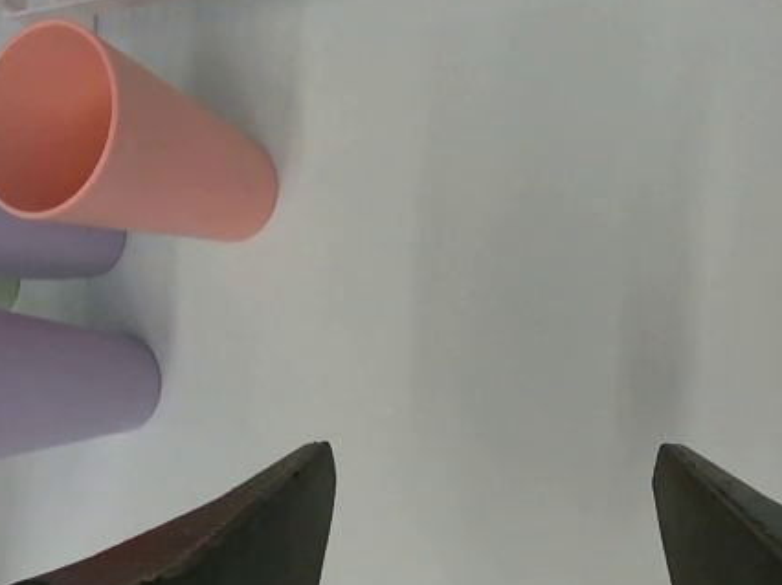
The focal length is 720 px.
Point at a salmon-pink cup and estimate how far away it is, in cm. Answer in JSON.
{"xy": [83, 140], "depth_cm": 35.9}
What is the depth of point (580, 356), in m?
0.351
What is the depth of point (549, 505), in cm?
35.7
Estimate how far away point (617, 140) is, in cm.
34.6
